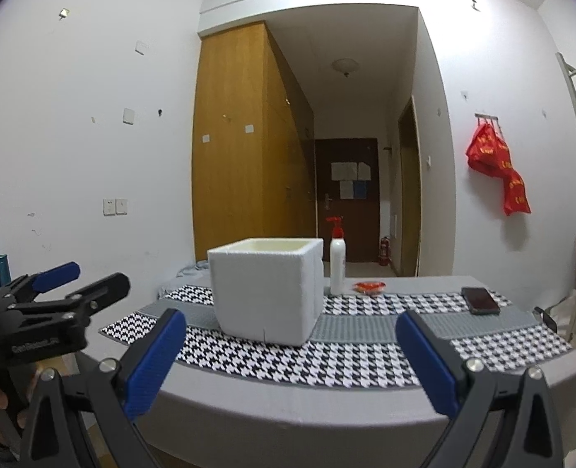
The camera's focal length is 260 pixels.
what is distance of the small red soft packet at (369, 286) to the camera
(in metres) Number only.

0.628

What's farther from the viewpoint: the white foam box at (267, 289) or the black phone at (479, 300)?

black phone

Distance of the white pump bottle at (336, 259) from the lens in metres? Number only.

0.620

